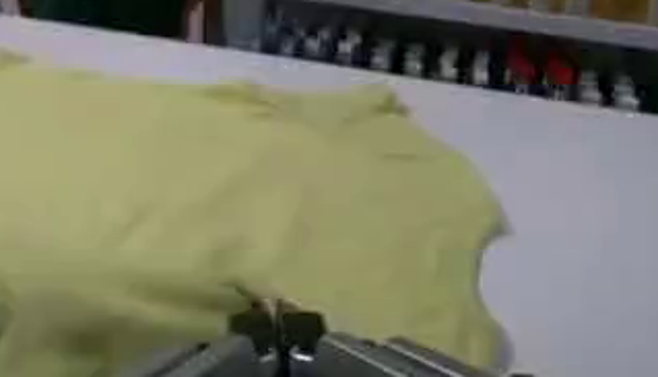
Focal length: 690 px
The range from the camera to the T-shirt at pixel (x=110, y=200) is 0.463 m.
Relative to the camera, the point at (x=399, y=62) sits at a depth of 1.555 m.
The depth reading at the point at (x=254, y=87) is 0.665 m.
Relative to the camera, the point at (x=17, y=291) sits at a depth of 0.331 m.
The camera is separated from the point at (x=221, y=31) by 1.491 m.
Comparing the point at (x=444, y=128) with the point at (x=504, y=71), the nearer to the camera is the point at (x=444, y=128).
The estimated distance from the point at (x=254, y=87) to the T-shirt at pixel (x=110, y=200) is 0.242 m.
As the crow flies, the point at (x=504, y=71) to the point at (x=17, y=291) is 1.338 m.
